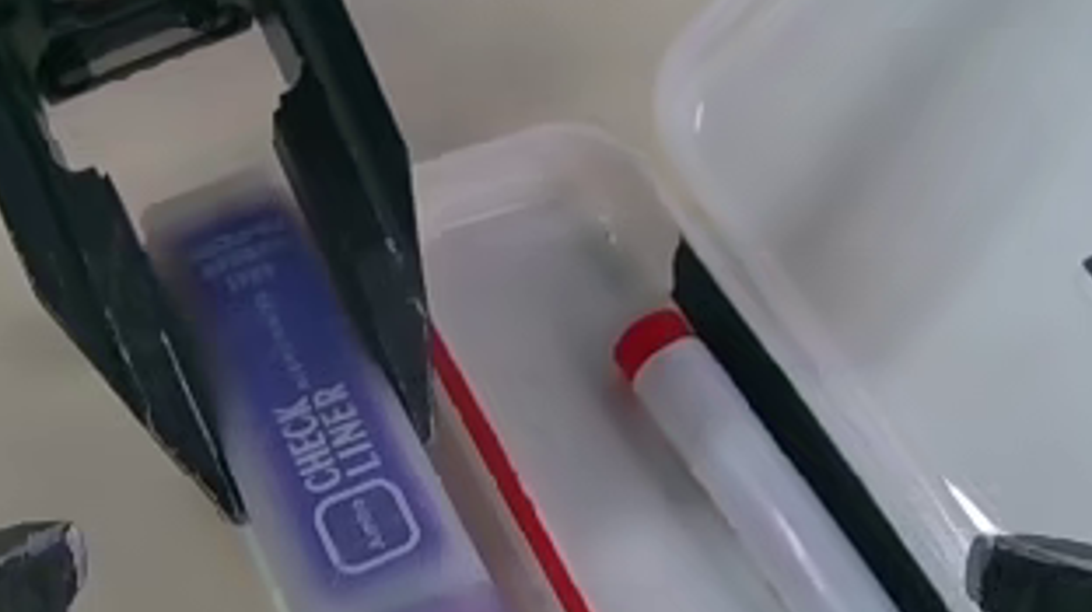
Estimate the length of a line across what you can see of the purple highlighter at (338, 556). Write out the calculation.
Actual size ≈ 2.5 cm
Opposite edges: (277, 584), (453, 506)
Size in pixels = sqrt((453 - 277)^2 + (584 - 506)^2) = 193 px
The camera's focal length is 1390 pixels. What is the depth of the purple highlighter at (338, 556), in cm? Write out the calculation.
Depth = focal length * actual size / size in pixels = 1390 * 2.5 / 193 = 18.0 cm
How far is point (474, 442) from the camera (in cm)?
21.7
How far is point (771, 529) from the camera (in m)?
0.215
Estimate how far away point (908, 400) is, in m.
0.216
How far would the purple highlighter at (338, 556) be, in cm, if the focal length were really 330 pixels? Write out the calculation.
Depth = focal length * actual size / size in pixels = 330 * 2.5 / 193 = 4.3 cm
